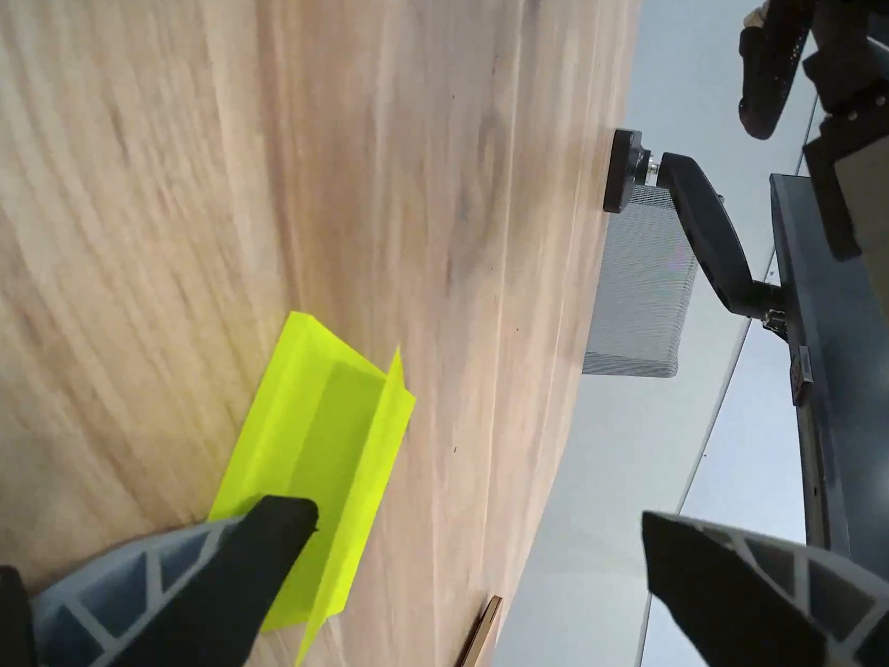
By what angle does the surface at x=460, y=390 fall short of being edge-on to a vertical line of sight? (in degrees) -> 90
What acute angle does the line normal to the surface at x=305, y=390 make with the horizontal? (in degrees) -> 80
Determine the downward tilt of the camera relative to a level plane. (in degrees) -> 21
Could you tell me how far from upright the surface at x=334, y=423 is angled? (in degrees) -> 26
